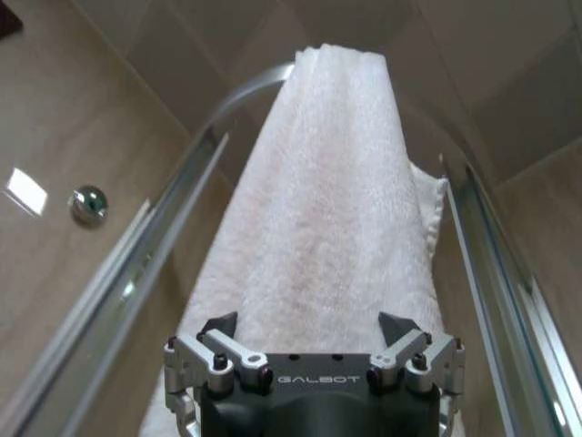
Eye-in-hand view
Find the distance between the spot at pixel (105, 88) and the camera. (in inches)
Maybe 40.5 inches.
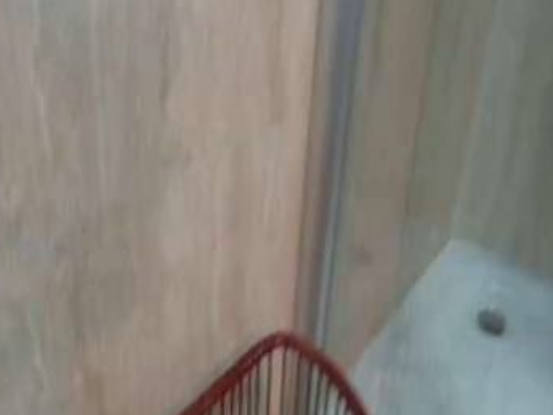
Find the distance between the spot at pixel (151, 247) and the camera. (in inches)
Maybe 19.3 inches.
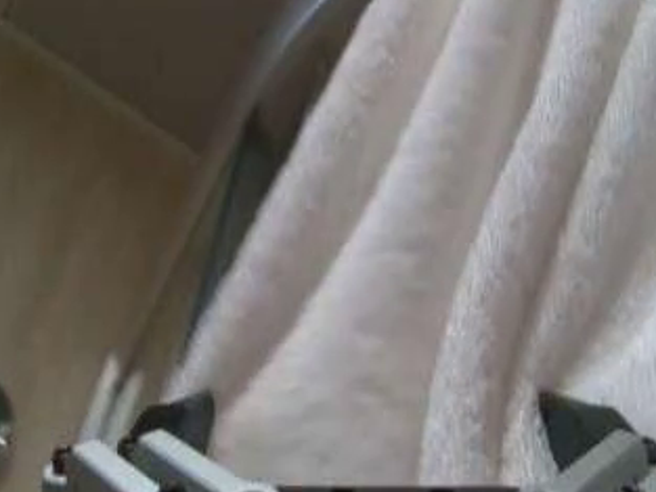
Find the distance between the spot at pixel (143, 277) and the camera. (in inches)
Maybe 37.5 inches.
